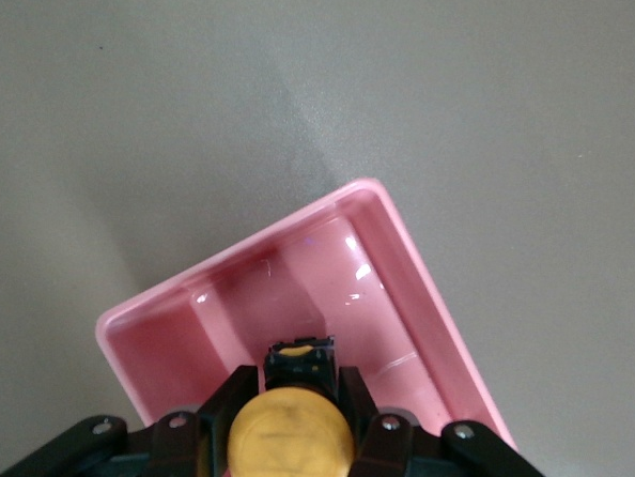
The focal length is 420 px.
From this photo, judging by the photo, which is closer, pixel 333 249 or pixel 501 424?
pixel 501 424

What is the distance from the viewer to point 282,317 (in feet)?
0.685

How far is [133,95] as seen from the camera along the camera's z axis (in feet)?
0.669

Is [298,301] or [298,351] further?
[298,301]

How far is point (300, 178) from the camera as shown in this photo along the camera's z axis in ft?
0.681

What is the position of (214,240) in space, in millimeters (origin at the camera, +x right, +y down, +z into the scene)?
(-51, 1, 208)

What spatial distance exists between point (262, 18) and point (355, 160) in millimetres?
83

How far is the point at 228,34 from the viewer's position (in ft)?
0.667

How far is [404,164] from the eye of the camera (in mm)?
208

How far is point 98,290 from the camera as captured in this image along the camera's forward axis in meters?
0.209

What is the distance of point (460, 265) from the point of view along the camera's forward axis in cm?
21.1

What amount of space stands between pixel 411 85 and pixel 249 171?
9.2 cm

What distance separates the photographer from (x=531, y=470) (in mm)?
95

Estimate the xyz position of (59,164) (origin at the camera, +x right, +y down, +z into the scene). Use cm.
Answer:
(-12.7, -3.7, 20.5)

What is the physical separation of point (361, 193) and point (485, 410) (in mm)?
91

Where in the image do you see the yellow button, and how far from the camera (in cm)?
[291,442], 12.2 cm

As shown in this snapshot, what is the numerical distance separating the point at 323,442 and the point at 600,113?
209 millimetres

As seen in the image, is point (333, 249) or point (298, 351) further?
point (333, 249)
